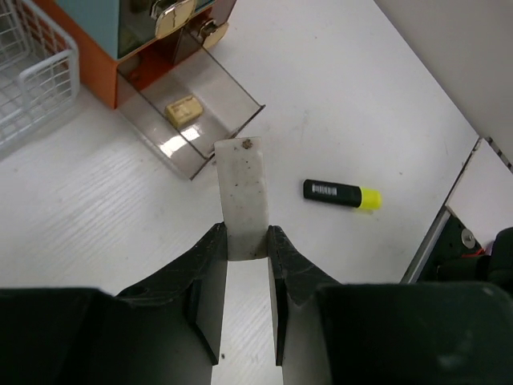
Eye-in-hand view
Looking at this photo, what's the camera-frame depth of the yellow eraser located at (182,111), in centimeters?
30
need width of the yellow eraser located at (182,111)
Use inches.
1
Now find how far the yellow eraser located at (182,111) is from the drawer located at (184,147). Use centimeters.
4
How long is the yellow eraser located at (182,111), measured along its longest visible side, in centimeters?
3
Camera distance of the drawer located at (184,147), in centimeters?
32
